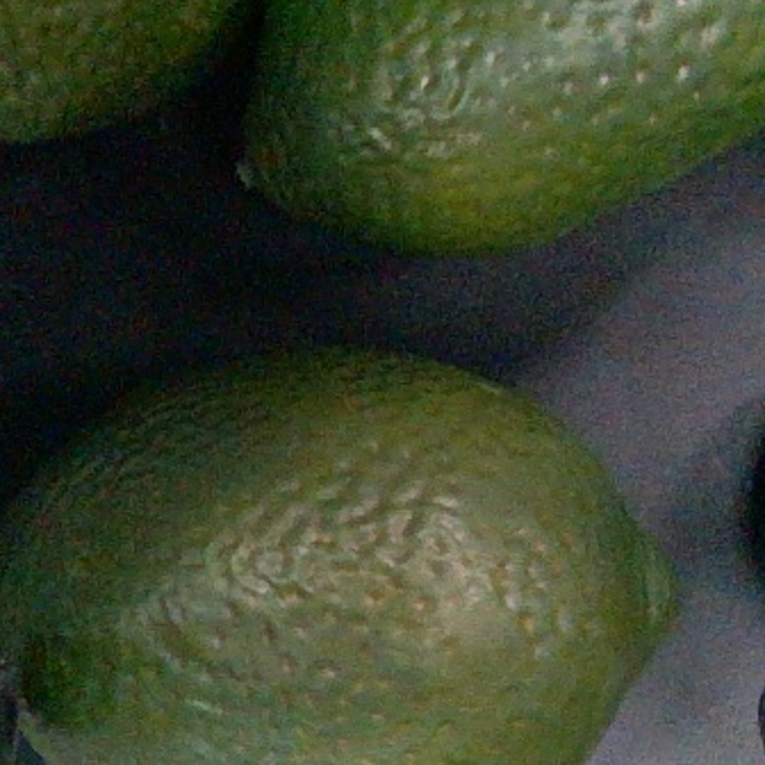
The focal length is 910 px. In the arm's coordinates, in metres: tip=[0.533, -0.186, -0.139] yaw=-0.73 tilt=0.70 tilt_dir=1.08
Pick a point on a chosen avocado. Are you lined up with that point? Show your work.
Chosen avocado: pixel (326, 597)
Going straight down, the gripper lands at: (386, 687)
Offset right in the image ≈ -0.005 m
Offset up in the image ≈ 0.009 m
Image right, in the arm's axes = (cos(yaw), sin(yaw)) = (cos(-0.73), sin(-0.73)) = (0.745, -0.667)
Image up, in the arm's axes = (-sin(yaw), cos(yaw)) = (0.667, 0.745)
Move = offset right × image right + offset up × image up = -0.005 × (0.745, -0.667) + 0.009 × (0.667, 0.745) = (0.002, 0.010) m
New position = tip + move = (0.533, -0.186) + (0.002, 0.010) = (0.535, -0.176) m
Distance to move = √(0.002² + 0.010²) = 0.010 m
Lined up (within 0.02 m)? 0.010 < 0.02, so yes
